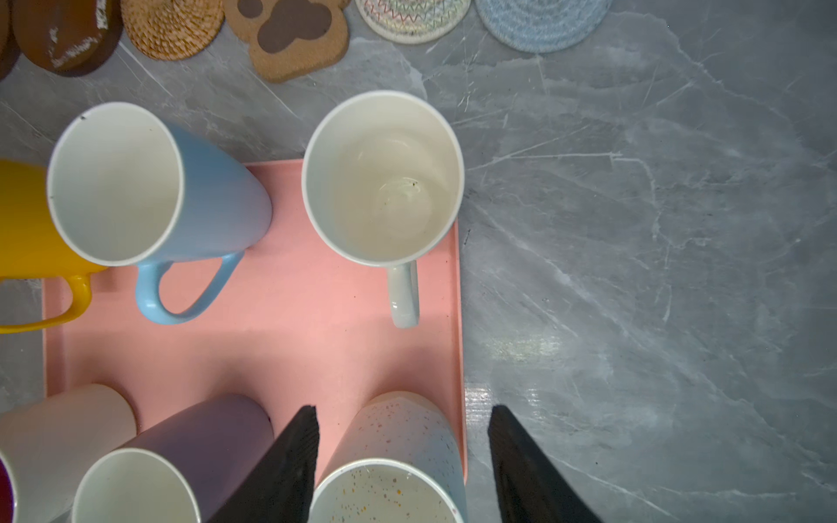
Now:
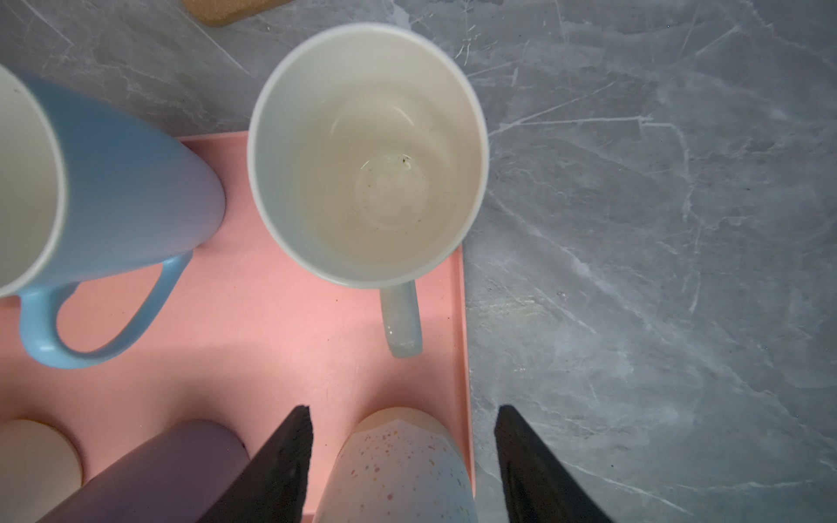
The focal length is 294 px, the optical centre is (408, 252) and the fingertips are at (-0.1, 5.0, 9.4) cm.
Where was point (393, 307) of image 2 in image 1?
[397, 284]
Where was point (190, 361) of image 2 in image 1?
[232, 342]
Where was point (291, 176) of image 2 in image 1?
[329, 190]
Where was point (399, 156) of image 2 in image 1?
[410, 181]
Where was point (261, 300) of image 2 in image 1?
[293, 294]
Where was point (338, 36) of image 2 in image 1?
[365, 98]
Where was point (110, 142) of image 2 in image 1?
[207, 163]
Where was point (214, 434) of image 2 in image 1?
[246, 407]
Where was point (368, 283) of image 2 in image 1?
[383, 264]
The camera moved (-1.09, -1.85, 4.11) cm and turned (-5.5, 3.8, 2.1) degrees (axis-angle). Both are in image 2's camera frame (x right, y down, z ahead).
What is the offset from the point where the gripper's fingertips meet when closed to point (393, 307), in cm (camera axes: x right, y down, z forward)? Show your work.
Same point in image 1: (397, 284)
Lens distortion: small
Corrected for the turn = (397, 284) rotated by (5.5, -3.8, -2.1) degrees = (378, 256)
Shift in y = 256 - 307 = -51 px
Pixels from centre = 256 - 252 = 4 px
Depth = (focal length * move down - pixels from centre * move ahead) / shift = (294 * (-1.85) - 4 * 4.11) / (-51) = (-543.9 - 16.44) / (-51) = -560.34 / (-51) = 11.0 cm
Right of the camera: about -0.6 cm
Down from the camera: about 1.9 cm
Offset = (right, down, depth) - fingertips = (-0.6, 1.9, 11.0) - (-0.1, 5.0, 9.4) = (-0.5, -3.1, 1.6) cm
Between the fingers? no
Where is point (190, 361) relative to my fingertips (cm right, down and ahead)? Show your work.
Same point in image 1: (232, 342)
Lens distortion: small
Corrected for the turn = (232, 342) rotated by (5.5, -3.8, -2.1) degrees = (212, 322)
Shift in y = 322 - 361 = -39 px
Pixels from centre = 322 - 252 = 70 px
Depth = (focal length * move down - pixels from centre * move ahead) / shift = (294 * (-1.85) - 70 * 4.11) / (-39) = (-543.9 - 287.7) / (-39) = -831.6 / (-39) = 21.3 cm
Right of the camera: about -15.8 cm
Down from the camera: about 7.4 cm
Offset = (right, down, depth) - fingertips = (-15.8, 7.4, 21.3) - (-0.1, 5.0, 9.4) = (-15.7, 2.4, 11.9) cm
Between the fingers? no
